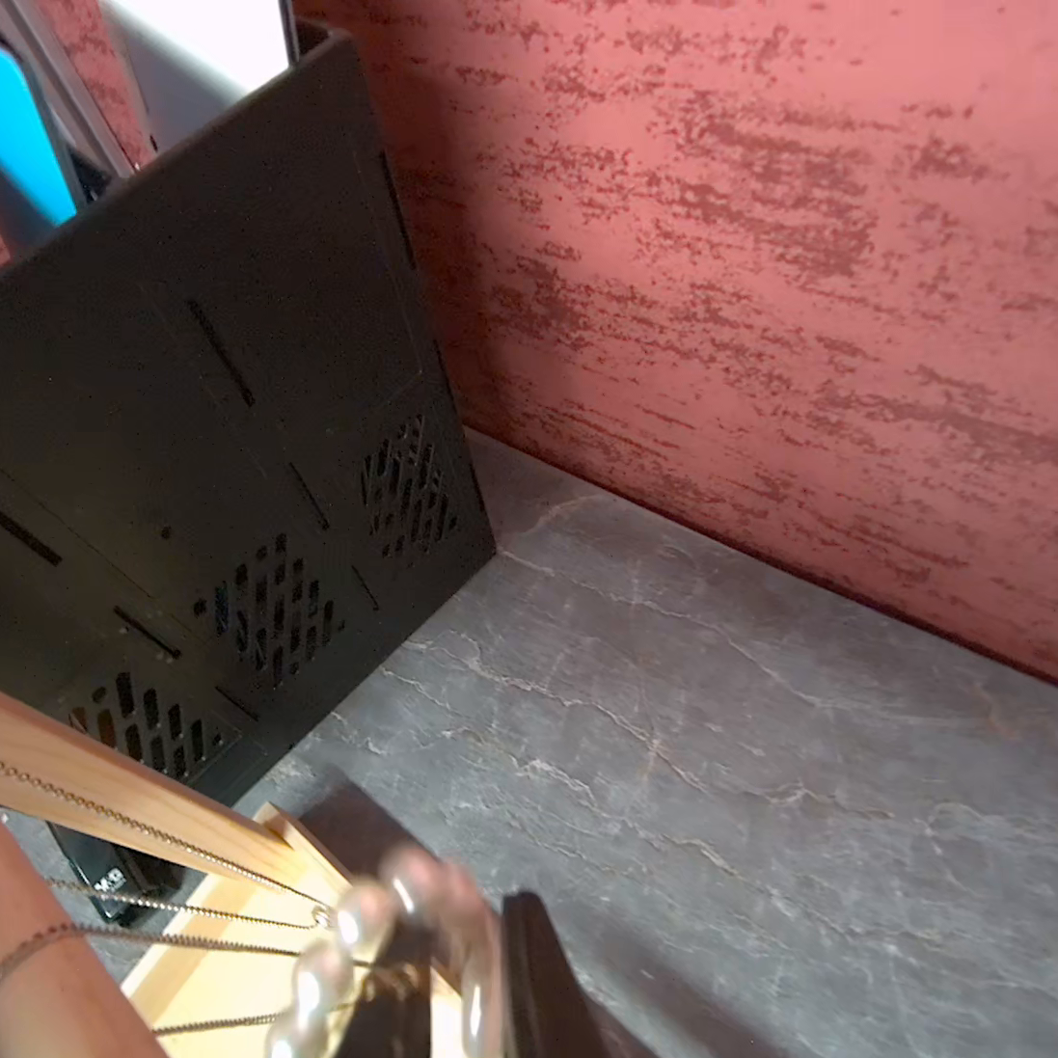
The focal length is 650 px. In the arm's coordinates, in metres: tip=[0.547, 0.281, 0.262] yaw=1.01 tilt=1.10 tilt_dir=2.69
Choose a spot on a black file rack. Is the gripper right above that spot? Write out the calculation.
Black file rack: at (132, 484)
Going straight down, the gripper lands at: (468, 936)
Gap right in the picture ≈ -0.125 m
Gap up in the picture ≈ 0.134 m
Picture right, in the arm's axes = (cos(yaw), sin(yaw)) = (cos(1.01), sin(1.01)) = (0.532, 0.847)
Picture up, in the arm's axes = (-sin(yaw), cos(yaw)) = (-0.847, 0.532)
Move = gap right × picture right + gap up × picture up = -0.125 × (0.532, 0.847) + 0.134 × (-0.847, 0.532) = (-0.180, -0.035) m
Target = tip + move = (0.547, 0.281) + (-0.180, -0.035) = (0.367, 0.246) m
Length of the move = √((-0.180)² + (-0.035)²) = 0.183 m
Lined up (within 0.02 m)? 0.183 ≥ 0.02, so no
